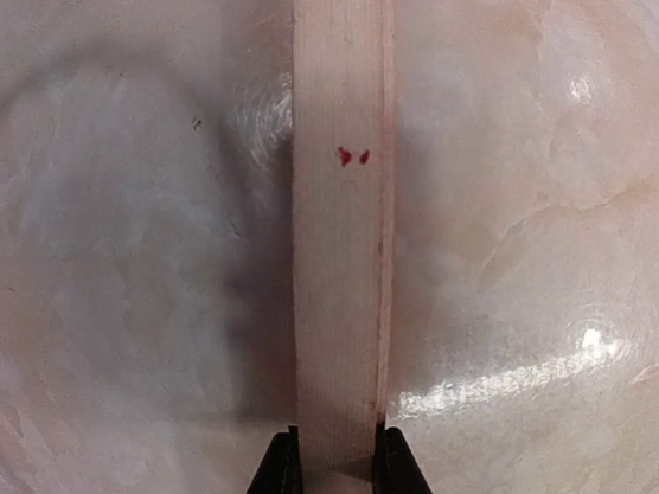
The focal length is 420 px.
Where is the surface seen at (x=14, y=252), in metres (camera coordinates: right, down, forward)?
(-0.092, 0.002, 0.099)

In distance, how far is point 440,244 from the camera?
99 millimetres

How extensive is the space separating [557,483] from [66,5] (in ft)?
0.70

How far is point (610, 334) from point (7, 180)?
183 millimetres

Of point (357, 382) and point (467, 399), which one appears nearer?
point (357, 382)

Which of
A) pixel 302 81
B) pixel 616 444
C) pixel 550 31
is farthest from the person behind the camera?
pixel 616 444

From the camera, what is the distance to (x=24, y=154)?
0.09 metres

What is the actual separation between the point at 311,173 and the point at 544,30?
0.245 feet

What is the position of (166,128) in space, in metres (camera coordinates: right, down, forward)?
(-0.039, -0.028, 0.093)

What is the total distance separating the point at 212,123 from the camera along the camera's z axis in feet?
0.30

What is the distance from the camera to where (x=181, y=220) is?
0.10 m

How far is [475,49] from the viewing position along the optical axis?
3.51 inches

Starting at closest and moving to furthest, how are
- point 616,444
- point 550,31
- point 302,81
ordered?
point 302,81
point 550,31
point 616,444

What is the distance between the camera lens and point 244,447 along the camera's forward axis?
0.11 metres

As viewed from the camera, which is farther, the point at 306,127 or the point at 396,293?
the point at 396,293

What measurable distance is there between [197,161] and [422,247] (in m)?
0.06

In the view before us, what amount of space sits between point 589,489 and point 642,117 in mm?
130

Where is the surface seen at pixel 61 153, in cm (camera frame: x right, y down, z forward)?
(-7.1, -2.5, 9.4)

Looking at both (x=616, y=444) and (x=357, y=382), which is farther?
(x=616, y=444)

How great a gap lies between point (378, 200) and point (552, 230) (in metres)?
0.06

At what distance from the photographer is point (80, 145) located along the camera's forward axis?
0.306 ft

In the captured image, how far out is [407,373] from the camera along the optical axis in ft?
0.35

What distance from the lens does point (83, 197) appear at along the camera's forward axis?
96 mm
